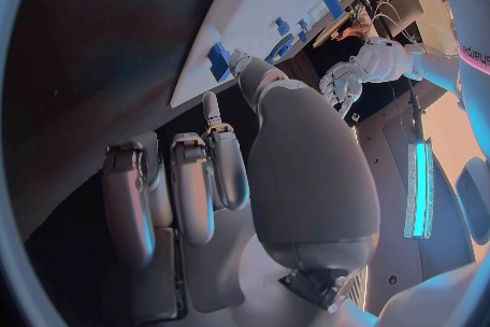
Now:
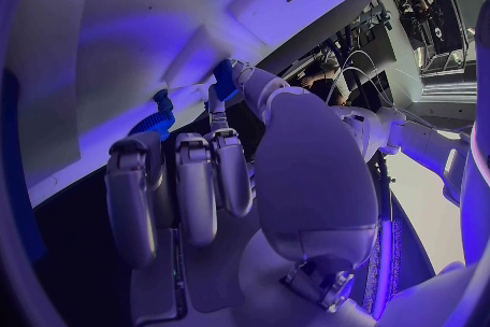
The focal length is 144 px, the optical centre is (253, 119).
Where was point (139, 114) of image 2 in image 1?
[289, 30]
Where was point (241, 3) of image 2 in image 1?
out of view
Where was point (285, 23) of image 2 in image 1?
out of view
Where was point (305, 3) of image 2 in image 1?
out of view
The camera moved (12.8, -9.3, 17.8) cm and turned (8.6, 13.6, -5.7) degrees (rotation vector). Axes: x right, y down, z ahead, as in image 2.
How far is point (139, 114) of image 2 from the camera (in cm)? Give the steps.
In image 1: (289, 30)
Lens distortion: too large to triangulate
Depth ≈ 11.3 cm
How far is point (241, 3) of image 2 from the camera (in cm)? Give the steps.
In image 1: out of view, so can't triangulate
Depth ≈ 7.7 cm
